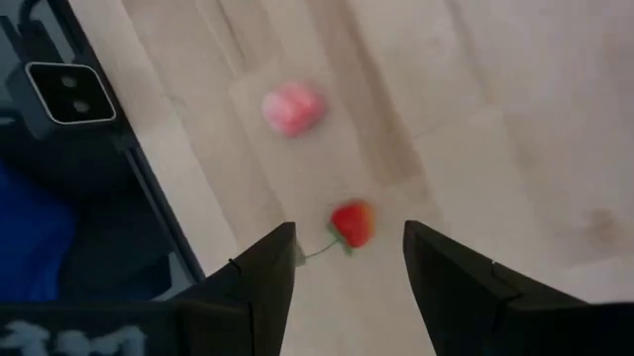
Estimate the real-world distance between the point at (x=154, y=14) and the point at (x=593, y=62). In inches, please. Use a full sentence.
A straight line from the point at (x=154, y=14) to the point at (x=593, y=62) would be 10.2 in long.
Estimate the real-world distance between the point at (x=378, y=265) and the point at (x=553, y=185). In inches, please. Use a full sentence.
A straight line from the point at (x=378, y=265) to the point at (x=553, y=185) would be 4.2 in long.
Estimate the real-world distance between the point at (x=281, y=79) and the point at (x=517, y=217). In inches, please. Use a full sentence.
A straight line from the point at (x=281, y=79) to the point at (x=517, y=217) would be 6.2 in long.
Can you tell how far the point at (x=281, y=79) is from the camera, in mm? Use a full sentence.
The depth of the point at (x=281, y=79) is 199 mm.
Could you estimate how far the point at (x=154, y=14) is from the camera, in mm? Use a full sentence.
From where the picture was taken, the point at (x=154, y=14) is about 218 mm away.
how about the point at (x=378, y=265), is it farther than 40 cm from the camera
No.
